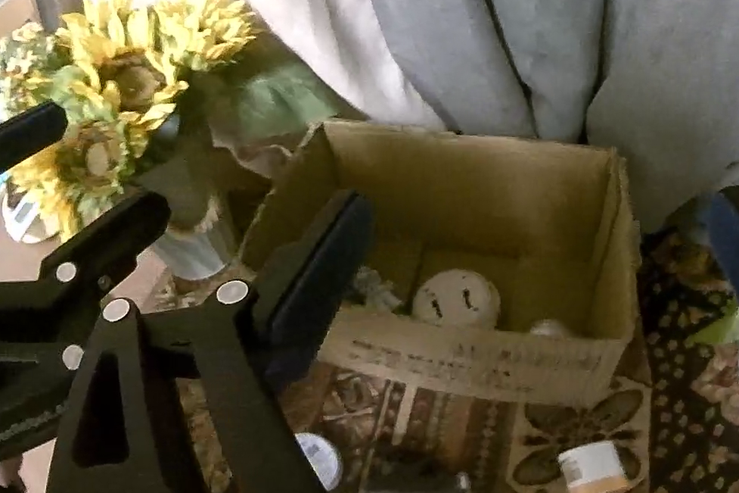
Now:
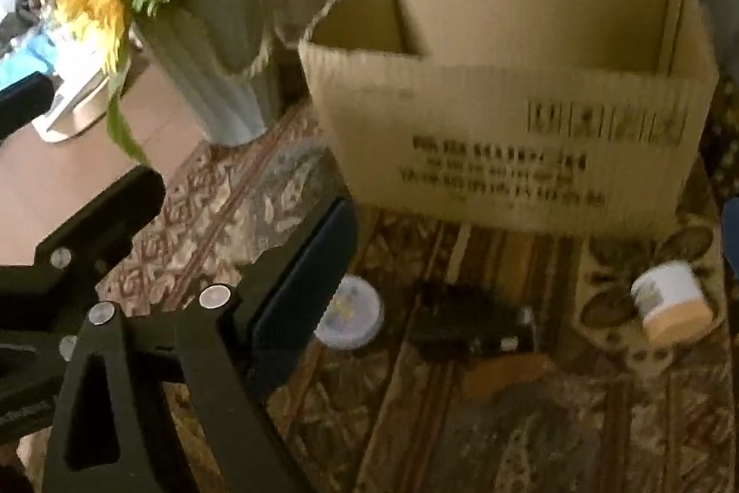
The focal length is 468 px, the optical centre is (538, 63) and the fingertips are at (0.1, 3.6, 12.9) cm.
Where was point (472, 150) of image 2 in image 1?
[406, 356]
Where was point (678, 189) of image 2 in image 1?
[603, 383]
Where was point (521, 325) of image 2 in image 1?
[458, 489]
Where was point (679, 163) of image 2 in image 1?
[599, 377]
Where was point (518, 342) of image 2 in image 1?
out of view
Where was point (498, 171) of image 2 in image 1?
[432, 368]
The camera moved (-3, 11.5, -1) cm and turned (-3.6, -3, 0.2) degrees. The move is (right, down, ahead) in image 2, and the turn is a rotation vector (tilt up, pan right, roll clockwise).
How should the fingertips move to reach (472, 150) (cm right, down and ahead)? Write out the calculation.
Match in image 1: (406, 356)
Lens distortion: too large to triangulate
Depth ≈ 26.3 cm
Right of the camera = (x − centre x) × depth ÷ focal length = (472 − 538) × 26.3 ÷ 468 = -3.7 cm
Down from the camera = (y − centre y) × depth ÷ focal length = (150 − 63) × 26.3 ÷ 468 = 4.9 cm
From the fingertips = (right, down, depth) − fingertips = (-3.7, 4.9, 26.3) − (0.1, 3.6, 12.9) = (-3.8, 1.3, 13.4) cm
Between the fingers? no
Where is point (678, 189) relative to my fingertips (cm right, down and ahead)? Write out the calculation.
Match in image 1: (603, 383)
Lens distortion: too large to triangulate
Depth ≈ 26.4 cm
Right of the camera ≈ 8.4 cm
Down from the camera ≈ 7.6 cm
From the fingertips = (right, down, depth) − fingertips = (8.4, 7.6, 26.4) − (0.1, 3.6, 12.9) = (8.3, 4.0, 13.5) cm
Between the fingers? no
